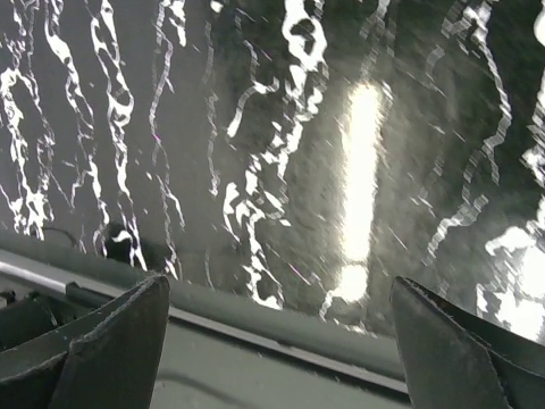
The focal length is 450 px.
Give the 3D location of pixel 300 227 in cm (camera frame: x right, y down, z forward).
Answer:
(1.8, 1.5, 28.7)

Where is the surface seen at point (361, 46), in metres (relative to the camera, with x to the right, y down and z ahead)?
(0.048, -0.085, 0.242)

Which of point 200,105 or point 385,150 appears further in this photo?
point 200,105

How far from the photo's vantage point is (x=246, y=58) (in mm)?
279

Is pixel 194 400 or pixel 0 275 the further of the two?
pixel 0 275

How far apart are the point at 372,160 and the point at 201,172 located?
125 millimetres

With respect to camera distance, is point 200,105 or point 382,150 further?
point 200,105

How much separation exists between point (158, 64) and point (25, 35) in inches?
5.87

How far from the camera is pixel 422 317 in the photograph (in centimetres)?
11.5

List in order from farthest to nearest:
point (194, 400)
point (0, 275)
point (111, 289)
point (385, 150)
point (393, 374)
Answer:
1. point (0, 275)
2. point (111, 289)
3. point (194, 400)
4. point (393, 374)
5. point (385, 150)

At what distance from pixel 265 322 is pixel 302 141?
13.8cm

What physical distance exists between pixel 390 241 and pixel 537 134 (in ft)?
0.306

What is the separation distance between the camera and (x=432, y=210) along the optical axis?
0.793 feet

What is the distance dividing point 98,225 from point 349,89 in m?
0.254

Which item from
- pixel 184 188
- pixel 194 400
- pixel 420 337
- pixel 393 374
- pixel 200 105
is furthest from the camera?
pixel 194 400

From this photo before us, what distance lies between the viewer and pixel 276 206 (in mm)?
293

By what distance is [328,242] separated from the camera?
27.9 cm

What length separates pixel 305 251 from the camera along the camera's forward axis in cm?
28.9

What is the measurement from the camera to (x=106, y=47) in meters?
0.337

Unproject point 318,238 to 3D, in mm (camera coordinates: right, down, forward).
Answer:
(29, 21, 282)

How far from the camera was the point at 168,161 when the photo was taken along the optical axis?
332 mm

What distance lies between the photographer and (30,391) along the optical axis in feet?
0.222

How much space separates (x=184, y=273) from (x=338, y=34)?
0.684 feet
